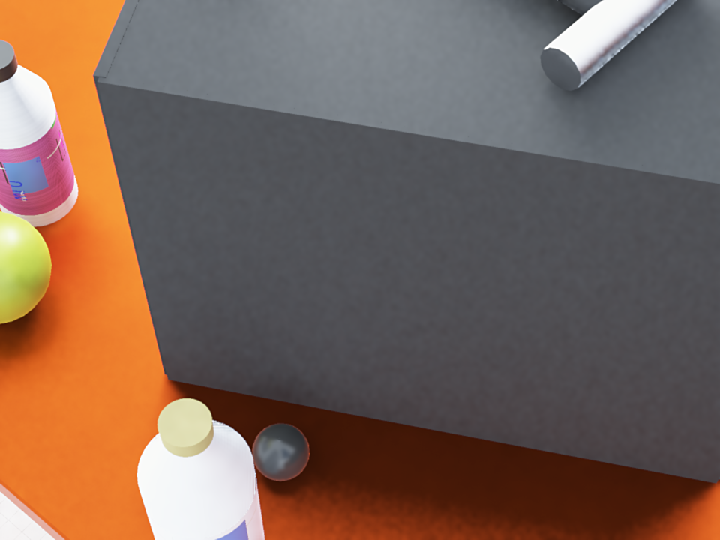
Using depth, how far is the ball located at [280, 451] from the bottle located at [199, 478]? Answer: ~15.9 centimeters
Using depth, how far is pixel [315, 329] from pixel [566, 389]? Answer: ~16.9 centimeters
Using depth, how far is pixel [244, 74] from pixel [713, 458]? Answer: ~42.8 centimeters
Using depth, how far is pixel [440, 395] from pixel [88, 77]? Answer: ~44.7 centimeters
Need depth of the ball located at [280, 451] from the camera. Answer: ~90.8 centimeters
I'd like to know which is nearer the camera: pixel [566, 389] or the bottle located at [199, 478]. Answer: the bottle located at [199, 478]
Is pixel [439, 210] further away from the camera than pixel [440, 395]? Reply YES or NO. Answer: NO
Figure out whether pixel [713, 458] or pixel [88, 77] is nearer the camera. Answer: pixel [713, 458]
